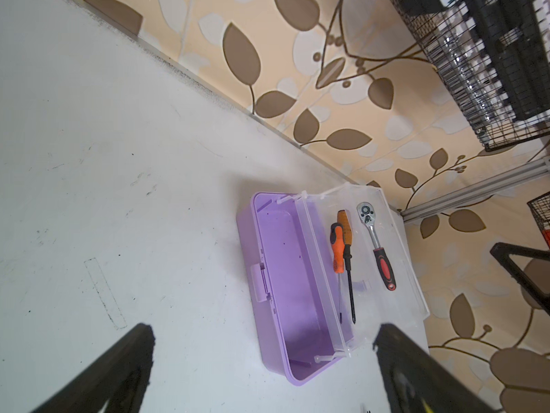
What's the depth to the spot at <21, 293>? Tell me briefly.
In camera coordinates, the spot at <21, 293> has a depth of 23.4 cm.
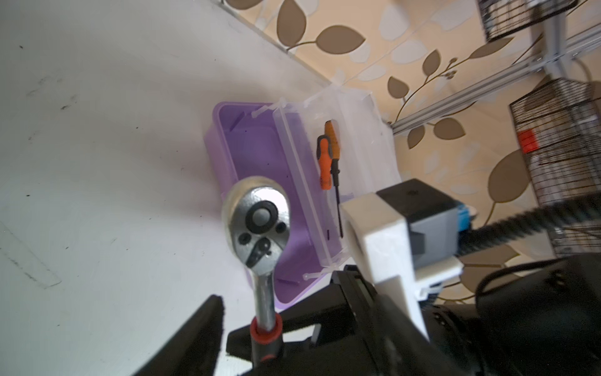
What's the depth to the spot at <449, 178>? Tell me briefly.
In camera coordinates, the spot at <449, 178> has a depth of 67.5 cm.
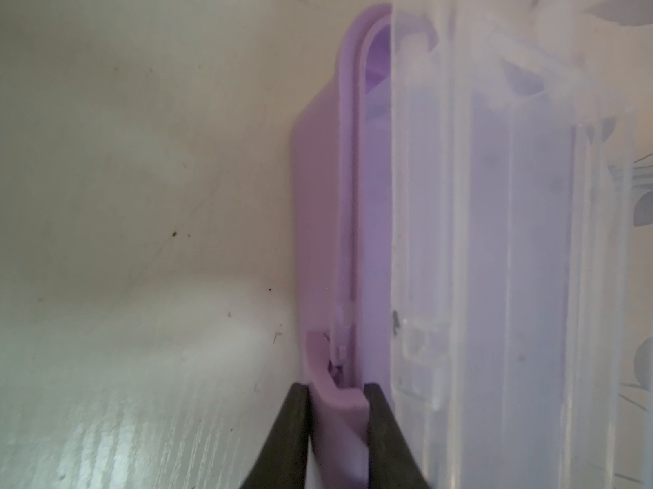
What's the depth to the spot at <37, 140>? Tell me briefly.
In camera coordinates, the spot at <37, 140> has a depth of 9.6 cm.
